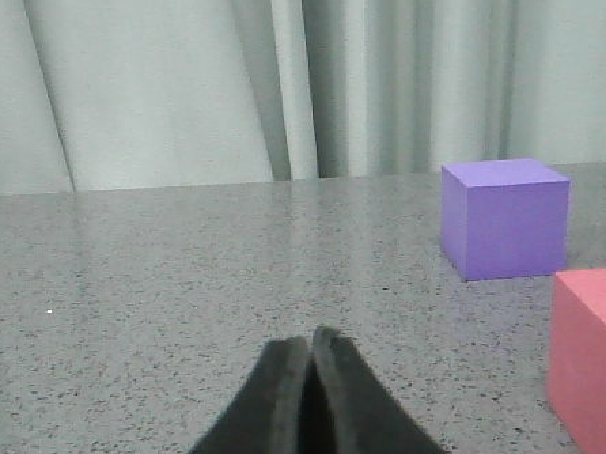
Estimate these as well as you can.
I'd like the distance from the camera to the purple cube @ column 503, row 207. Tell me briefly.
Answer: The purple cube @ column 503, row 207 is at a depth of 0.392 m.
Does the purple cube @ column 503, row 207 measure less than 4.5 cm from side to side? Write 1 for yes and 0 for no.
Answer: 0
